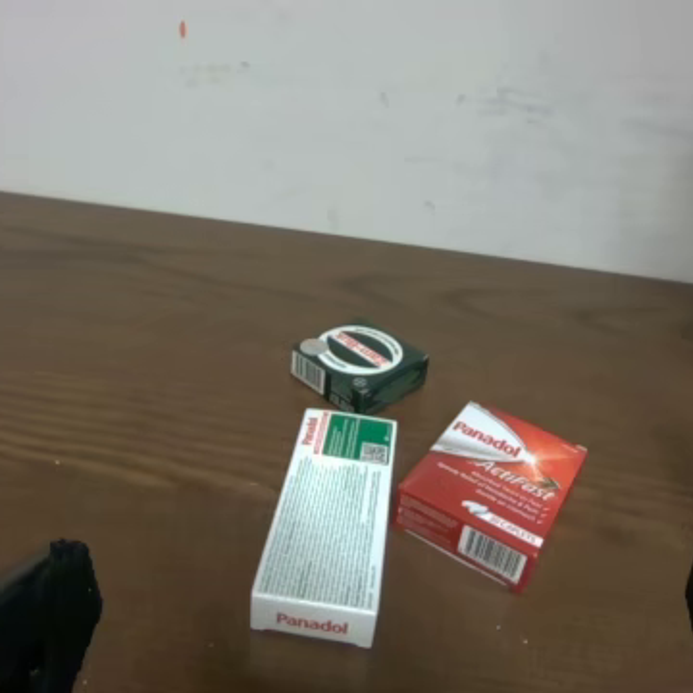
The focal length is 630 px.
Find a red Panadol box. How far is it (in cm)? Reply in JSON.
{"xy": [486, 487], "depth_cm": 30.1}
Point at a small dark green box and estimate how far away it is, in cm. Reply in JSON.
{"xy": [359, 364], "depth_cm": 38.2}
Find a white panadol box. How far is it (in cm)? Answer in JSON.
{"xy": [320, 568], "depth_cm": 25.7}
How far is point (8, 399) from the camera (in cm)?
35.7
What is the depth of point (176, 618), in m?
0.256
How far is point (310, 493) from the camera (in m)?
0.291
